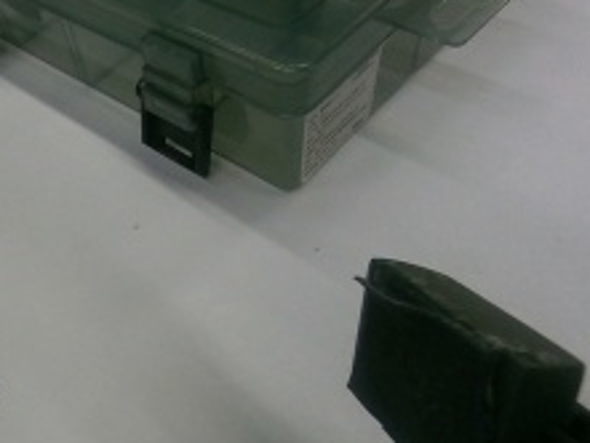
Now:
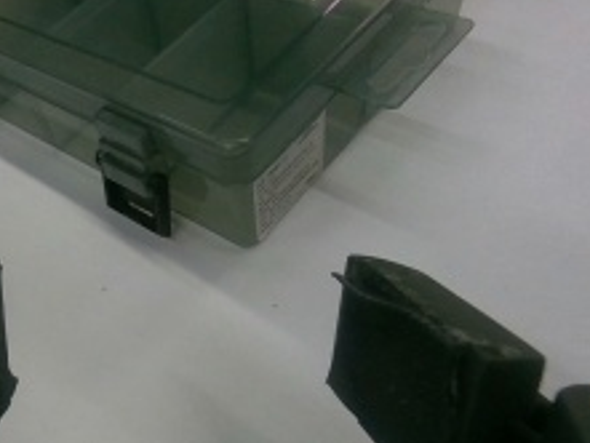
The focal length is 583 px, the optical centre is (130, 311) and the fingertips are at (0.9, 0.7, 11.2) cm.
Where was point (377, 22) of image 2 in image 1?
out of view
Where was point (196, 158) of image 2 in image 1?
[249, 86]
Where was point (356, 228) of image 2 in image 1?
[403, 176]
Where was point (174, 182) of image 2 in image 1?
[219, 119]
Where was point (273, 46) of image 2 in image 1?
out of view
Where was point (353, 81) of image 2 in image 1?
[414, 17]
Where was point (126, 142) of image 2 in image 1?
[173, 69]
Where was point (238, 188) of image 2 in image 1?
[290, 120]
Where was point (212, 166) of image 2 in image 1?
[267, 94]
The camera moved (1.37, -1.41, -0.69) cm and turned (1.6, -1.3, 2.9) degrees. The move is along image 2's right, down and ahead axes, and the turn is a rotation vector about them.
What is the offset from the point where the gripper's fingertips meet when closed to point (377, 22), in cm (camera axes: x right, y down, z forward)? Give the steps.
Same point in image 1: out of view, so can't triangulate
Depth by eye ≈ 16.4 cm
Right of the camera = (x - centre x) × depth / focal length = (377 - 130) × 16.4 / 583 = 6.9 cm
Down from the camera = (y - centre y) × depth / focal length = (22 - 311) × 16.4 / 583 = -8.1 cm
From the fingertips = (right, down, depth) - fingertips = (6.9, -8.1, 16.4) - (0.9, 0.7, 11.2) = (6.0, -8.8, 5.2) cm
Between the fingers? no
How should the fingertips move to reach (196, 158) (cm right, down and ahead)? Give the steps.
Same point in image 1: (249, 86)
Lens distortion: small
Corrected for the turn = (249, 86) rotated by (-1.6, 1.3, -2.9) degrees = (250, 98)
Shift in y = 98 - 158 = -60 px
Pixels from centre = 98 - 311 = -213 px
Depth = (focal length × move down - pixels from centre × move ahead) / shift = (583 × (-1.41) - (-213) × (-0.69)) / (-60) = (-822.03 - 146.97) / (-60) = -969 / (-60) = 16.1 cm
Right of the camera = (x - centre x) × depth / focal length = (196 - 130) × 16.1 / 583 = 1.8 cm
Down from the camera = (y - centre y) × depth / focal length = (158 - 311) × 16.1 / 583 = -4.2 cm
From the fingertips = (right, down, depth) - fingertips = (1.8, -4.2, 16.1) - (0.9, 0.7, 11.2) = (0.9, -4.9, 4.9) cm
Between the fingers? no
